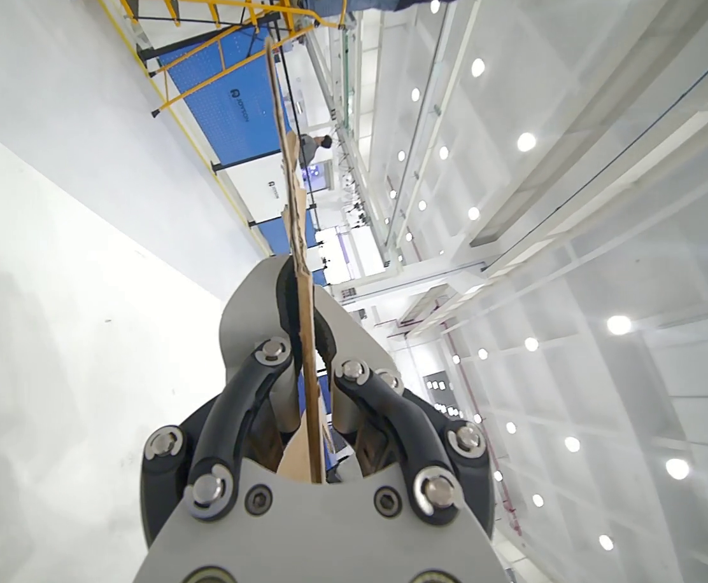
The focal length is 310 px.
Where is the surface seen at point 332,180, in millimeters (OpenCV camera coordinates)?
(-467, -2376, 6489)

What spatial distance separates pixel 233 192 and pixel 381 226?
12.472 ft

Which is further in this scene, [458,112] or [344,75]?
[344,75]

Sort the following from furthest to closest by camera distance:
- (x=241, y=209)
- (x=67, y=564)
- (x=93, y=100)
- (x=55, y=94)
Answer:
(x=241, y=209) > (x=93, y=100) > (x=55, y=94) > (x=67, y=564)

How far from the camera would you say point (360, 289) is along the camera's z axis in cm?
577.5

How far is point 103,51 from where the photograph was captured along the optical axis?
5.256 ft

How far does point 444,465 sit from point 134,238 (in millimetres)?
1944

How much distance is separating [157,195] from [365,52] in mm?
5484

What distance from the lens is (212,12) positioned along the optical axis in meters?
1.813

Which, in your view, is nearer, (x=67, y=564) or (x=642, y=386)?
(x=67, y=564)

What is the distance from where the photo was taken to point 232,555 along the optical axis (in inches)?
2.15

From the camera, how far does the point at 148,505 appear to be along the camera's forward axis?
0.194 ft

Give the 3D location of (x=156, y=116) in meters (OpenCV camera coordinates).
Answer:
(-1.516, -1.360, 2.129)

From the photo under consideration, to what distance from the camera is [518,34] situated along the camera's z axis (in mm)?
3326

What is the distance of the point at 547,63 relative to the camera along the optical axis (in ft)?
10.275

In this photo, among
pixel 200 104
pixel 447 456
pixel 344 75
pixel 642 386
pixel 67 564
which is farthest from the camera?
pixel 344 75

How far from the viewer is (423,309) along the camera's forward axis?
7.447m

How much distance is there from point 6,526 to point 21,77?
1.682m

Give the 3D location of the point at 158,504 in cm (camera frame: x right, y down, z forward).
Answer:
(-4.2, 4.7, 6.0)

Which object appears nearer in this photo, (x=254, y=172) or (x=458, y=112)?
(x=254, y=172)

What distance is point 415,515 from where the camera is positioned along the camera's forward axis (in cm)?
6.2

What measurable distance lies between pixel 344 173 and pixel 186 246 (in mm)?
5011

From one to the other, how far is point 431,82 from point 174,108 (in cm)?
347.8
